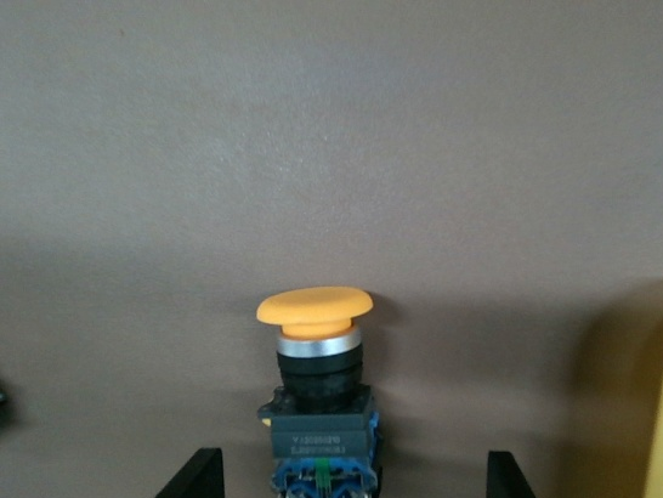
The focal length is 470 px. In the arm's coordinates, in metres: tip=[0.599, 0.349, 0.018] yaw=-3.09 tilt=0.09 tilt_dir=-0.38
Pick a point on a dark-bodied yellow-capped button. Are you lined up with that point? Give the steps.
Dark-bodied yellow-capped button: pixel (318, 401)
Going straight down, the gripper lands at: (360, 464)
Offset right in the image ~ -0.013 m
Offset up in the image ~ 0.025 m
Image right, in the arm's axes = (cos(yaw), sin(yaw)) = (cos(-3.09), sin(-3.09)) = (-0.999, -0.052)
Image up, in the arm's axes = (-sin(yaw), cos(yaw)) = (0.052, -0.999)
Move = offset right * image right + offset up * image up = -0.013 * (-0.999, -0.052) + 0.025 * (0.052, -0.999) = (0.014, -0.024) m
New position = tip + move = (0.599, 0.349) + (0.014, -0.024) = (0.613, 0.325) m
Length of the move = sqrt(0.014**2 + (-0.024)**2) = 0.028 m
Lined up (within 0.02 m)? 0.028 >= 0.02, so no
